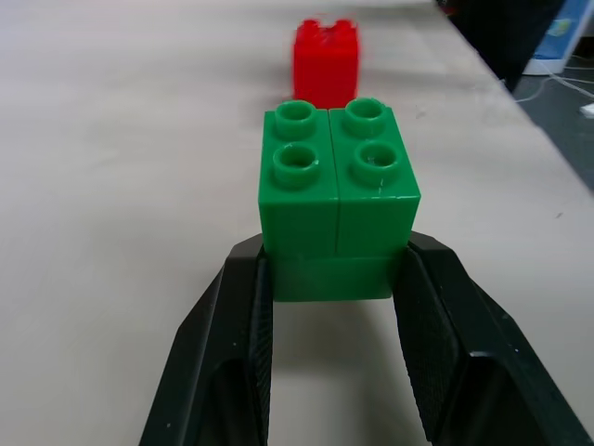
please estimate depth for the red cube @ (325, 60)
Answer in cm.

15.8cm

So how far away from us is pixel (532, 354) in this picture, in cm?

6.0cm

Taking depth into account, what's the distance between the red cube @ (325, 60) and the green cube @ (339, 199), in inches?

4.2in

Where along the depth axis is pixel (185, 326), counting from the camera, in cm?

6.9cm

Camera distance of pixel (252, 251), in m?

0.085m

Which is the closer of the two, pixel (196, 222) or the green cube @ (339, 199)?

The green cube @ (339, 199)

